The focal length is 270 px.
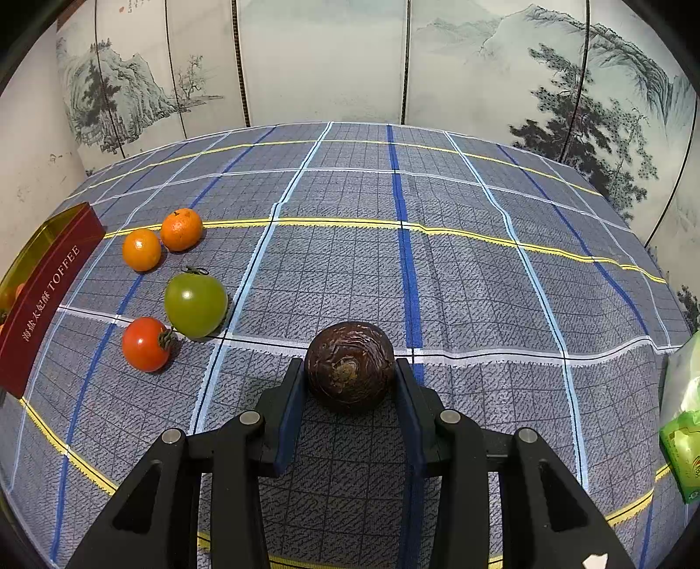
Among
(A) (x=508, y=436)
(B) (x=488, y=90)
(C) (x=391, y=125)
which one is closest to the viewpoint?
(A) (x=508, y=436)

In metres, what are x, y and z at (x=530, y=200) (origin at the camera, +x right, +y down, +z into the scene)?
(0.213, -0.113, 0.248)

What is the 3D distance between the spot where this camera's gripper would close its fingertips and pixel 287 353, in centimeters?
3.3

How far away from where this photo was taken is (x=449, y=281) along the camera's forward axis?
164mm

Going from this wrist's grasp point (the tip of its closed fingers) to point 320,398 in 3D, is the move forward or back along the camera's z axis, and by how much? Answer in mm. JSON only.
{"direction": "back", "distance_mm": 24}

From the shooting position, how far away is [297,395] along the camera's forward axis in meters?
0.093

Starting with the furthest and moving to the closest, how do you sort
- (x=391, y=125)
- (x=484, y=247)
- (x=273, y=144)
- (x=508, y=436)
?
(x=391, y=125)
(x=273, y=144)
(x=484, y=247)
(x=508, y=436)

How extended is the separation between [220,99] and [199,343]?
970mm

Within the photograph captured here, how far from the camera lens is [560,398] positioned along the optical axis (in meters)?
0.108

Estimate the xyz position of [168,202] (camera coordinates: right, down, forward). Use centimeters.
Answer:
(-20.9, -11.0, 24.8)

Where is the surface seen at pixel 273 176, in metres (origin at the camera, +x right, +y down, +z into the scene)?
(-0.082, -0.133, 0.266)

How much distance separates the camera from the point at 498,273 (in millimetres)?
169

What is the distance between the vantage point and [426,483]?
91 mm

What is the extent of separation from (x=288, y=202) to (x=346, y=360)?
0.175 meters

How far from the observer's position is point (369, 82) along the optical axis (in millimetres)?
580

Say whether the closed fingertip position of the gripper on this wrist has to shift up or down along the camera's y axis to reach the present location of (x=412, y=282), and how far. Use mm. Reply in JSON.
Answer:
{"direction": "up", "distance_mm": 45}

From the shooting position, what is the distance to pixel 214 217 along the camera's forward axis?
0.217m

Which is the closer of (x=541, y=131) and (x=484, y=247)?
(x=484, y=247)

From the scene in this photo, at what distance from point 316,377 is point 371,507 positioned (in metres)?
0.062

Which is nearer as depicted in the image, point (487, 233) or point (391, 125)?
point (487, 233)

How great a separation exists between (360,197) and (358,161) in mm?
90

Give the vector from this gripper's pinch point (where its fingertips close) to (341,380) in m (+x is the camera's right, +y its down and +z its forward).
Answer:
(-0.004, -0.005, -0.030)

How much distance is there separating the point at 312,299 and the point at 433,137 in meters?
0.375

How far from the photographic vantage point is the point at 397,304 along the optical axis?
153 millimetres

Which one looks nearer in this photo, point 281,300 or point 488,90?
point 281,300

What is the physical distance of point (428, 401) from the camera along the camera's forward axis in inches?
3.39

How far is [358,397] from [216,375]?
3.03 inches
